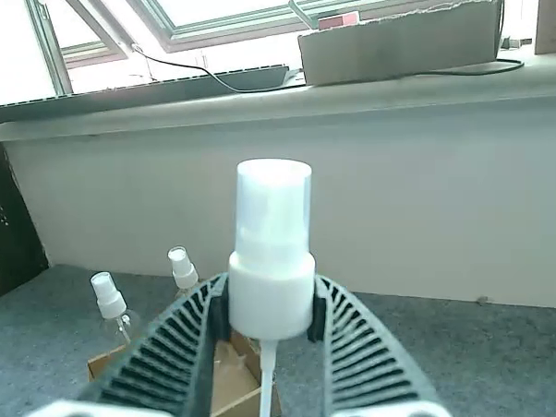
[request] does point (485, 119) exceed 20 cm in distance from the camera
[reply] yes
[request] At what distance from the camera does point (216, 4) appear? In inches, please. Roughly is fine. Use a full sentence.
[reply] From the viewpoint of this photo, point (216, 4) is 32 in away.
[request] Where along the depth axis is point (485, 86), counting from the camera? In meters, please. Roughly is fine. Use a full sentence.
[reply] The depth of point (485, 86) is 0.36 m.
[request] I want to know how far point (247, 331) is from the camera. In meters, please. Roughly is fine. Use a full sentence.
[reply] The distance between the lens and point (247, 331) is 0.11 m.
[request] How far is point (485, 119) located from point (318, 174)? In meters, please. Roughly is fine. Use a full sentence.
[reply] distance from point (485, 119) to point (318, 174) is roughly 0.19 m
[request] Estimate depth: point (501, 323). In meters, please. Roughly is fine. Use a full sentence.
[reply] Seen from the camera, point (501, 323) lies at a depth of 0.45 m.
